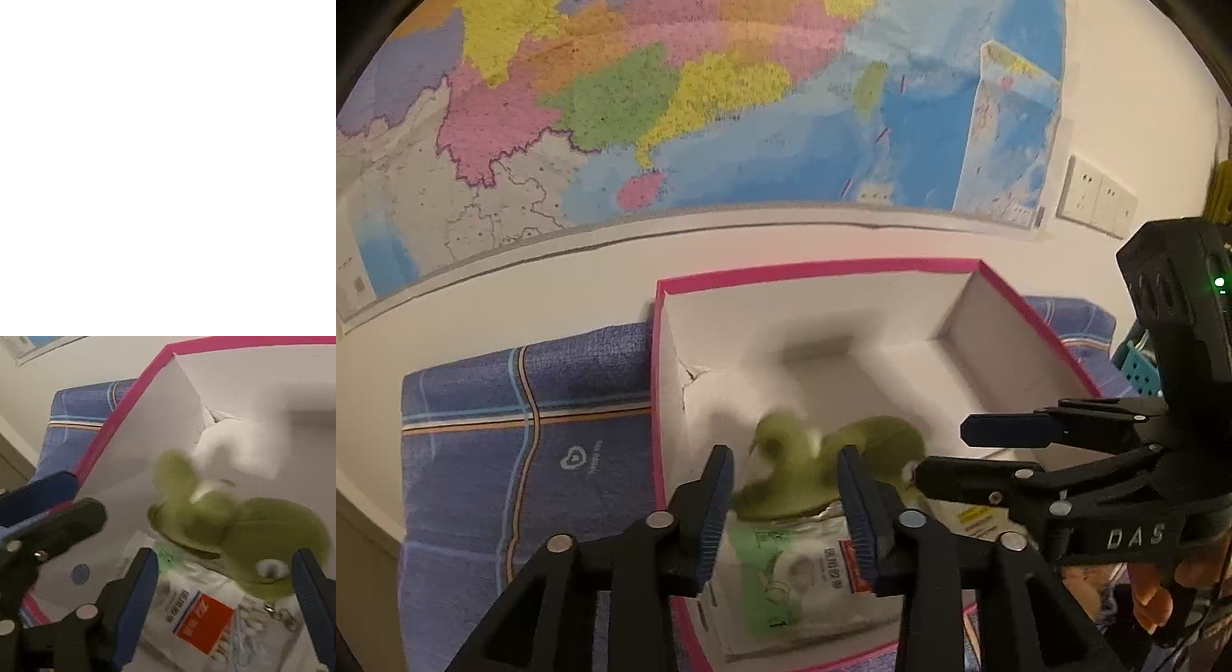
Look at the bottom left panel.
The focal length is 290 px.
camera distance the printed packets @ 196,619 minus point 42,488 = 2.9 cm.
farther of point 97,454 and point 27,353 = Point 27,353.
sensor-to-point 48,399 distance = 64.7 cm.
